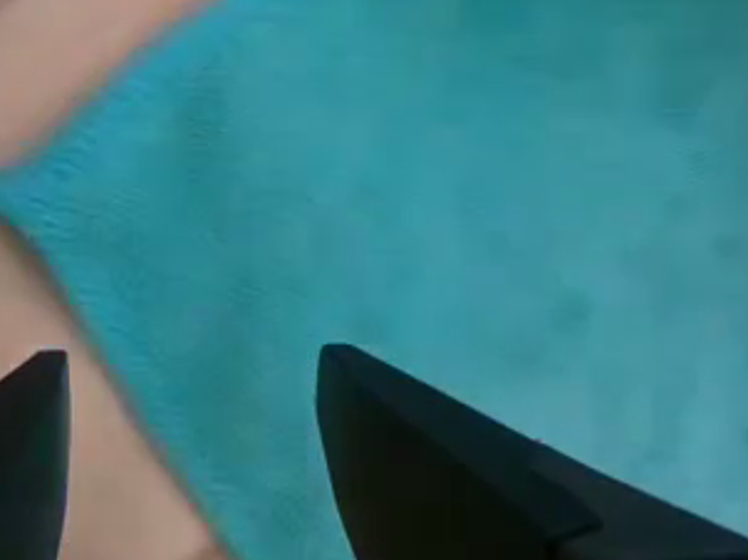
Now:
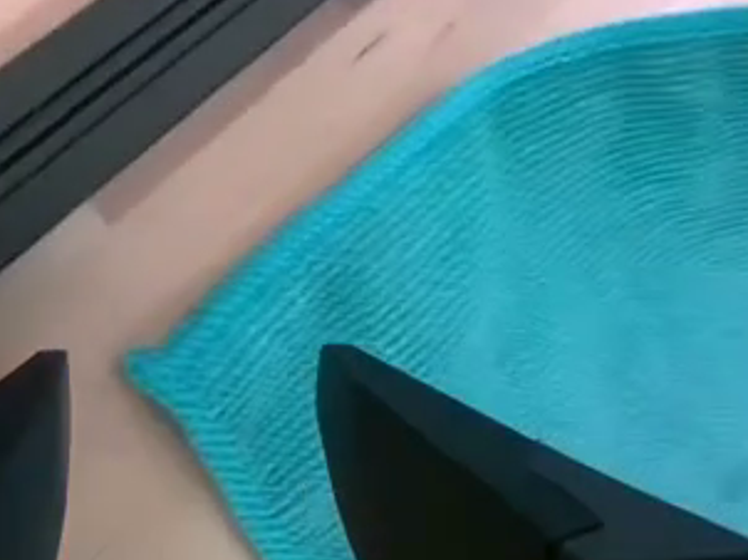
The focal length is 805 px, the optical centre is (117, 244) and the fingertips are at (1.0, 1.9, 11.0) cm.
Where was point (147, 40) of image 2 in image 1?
out of view
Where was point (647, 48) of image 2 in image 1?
out of view
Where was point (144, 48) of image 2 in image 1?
out of view
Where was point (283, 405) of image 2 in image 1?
[142, 228]
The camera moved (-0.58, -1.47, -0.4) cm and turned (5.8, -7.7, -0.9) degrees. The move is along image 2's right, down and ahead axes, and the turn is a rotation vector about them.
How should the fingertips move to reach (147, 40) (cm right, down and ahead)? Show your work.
Same point in image 1: out of view, so can't triangulate
Estimated depth ≈ 11.2 cm
Right of the camera = (x - centre x) * depth / focal length = (147 - 117) * 11.2 / 805 = 0.4 cm
Down from the camera = (y - centre y) * depth / focal length = (40 - 244) * 11.2 / 805 = -2.8 cm
Offset = (right, down, depth) - fingertips = (0.4, -2.8, 11.2) - (1.0, 1.9, 11.0) = (-0.6, -4.7, 0.2) cm
Between the fingers? no
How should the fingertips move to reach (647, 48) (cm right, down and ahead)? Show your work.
Same point in image 1: out of view, so can't triangulate
Estimated depth ≈ 14.4 cm
Right of the camera ≈ 9.6 cm
Down from the camera ≈ -3.6 cm
Offset = (right, down, depth) - fingertips = (9.6, -3.6, 14.4) - (1.0, 1.9, 11.0) = (8.6, -5.5, 3.4) cm
Between the fingers? no
